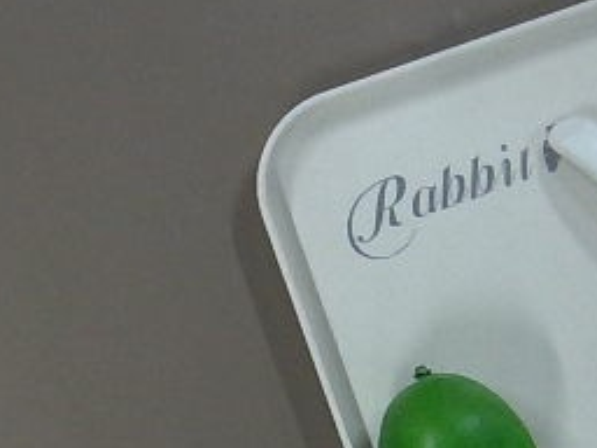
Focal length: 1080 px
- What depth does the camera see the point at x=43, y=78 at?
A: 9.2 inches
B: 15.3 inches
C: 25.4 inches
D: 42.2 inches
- B
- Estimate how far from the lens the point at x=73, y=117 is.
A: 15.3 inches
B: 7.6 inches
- A
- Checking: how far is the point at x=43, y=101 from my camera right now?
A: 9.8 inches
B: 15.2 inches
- B
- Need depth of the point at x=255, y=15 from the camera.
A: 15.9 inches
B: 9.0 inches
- A
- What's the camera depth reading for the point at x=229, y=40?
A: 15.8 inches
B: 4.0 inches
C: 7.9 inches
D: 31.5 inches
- A
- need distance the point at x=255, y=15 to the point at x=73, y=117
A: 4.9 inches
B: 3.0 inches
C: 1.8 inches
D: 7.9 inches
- B
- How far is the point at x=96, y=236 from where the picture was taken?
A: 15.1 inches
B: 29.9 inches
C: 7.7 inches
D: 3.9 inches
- A
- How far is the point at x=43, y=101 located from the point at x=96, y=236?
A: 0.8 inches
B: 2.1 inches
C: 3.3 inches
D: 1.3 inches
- B
